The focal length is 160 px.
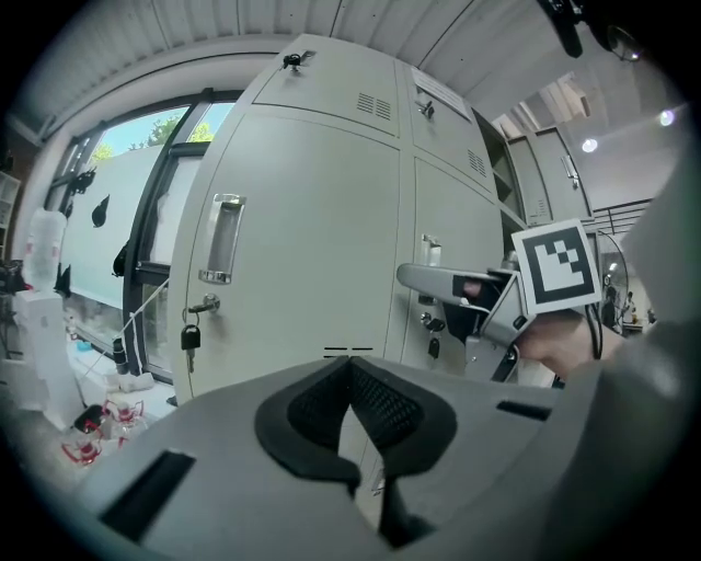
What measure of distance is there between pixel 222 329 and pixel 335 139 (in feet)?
0.99

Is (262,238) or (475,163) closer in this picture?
(262,238)

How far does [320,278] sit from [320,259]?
0.02 metres

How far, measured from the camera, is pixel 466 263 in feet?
0.89

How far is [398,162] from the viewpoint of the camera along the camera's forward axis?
9.29 inches

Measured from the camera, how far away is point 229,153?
0.541ft

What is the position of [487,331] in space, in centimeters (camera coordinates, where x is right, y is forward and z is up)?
(11.1, 10.6, -4.4)

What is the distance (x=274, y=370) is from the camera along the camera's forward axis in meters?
0.18

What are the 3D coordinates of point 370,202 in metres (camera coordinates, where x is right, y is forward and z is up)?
(0.031, 0.219, 0.104)

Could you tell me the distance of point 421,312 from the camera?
9.36 inches

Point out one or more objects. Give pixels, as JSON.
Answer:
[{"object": "dangling key", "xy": [191, 336]}]

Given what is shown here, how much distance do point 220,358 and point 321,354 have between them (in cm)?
12.6

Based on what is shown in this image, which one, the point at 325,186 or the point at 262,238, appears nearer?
the point at 262,238

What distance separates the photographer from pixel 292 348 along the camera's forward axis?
0.608ft

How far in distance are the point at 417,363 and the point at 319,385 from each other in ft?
0.72

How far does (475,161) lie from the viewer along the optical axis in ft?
1.01

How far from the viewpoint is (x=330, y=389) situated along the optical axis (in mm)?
82

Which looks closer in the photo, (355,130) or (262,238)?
(262,238)
